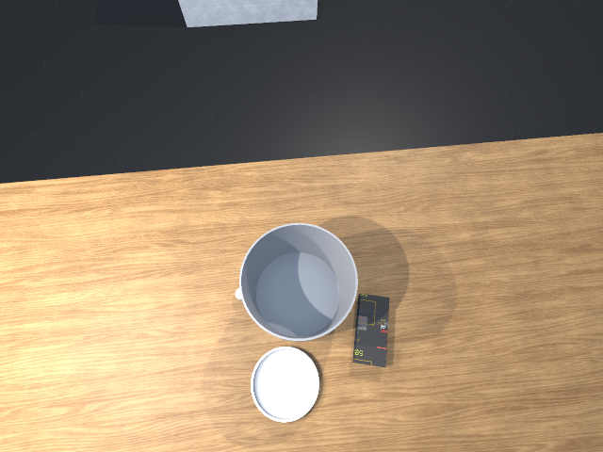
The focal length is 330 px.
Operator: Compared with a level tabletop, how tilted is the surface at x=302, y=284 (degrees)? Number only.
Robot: 0
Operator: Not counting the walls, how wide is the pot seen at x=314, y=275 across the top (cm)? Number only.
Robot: 20.4
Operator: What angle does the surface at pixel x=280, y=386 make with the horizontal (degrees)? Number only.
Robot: 0
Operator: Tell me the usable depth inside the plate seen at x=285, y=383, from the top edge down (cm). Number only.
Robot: 1.1
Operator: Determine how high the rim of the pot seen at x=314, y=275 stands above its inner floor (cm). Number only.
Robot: 16.0
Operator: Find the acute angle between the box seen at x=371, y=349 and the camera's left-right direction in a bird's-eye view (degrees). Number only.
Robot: 81
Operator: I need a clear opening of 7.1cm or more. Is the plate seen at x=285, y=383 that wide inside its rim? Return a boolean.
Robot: True
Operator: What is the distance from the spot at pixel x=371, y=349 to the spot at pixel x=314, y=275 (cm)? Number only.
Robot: 19.7
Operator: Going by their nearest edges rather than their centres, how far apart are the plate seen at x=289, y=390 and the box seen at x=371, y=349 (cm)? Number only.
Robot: 7.7
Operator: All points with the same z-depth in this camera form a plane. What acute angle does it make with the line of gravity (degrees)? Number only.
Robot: 69
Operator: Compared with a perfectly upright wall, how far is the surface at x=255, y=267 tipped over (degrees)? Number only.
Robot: 4
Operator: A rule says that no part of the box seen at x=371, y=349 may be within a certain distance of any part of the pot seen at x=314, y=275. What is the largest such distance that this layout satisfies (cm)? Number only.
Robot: 3.5
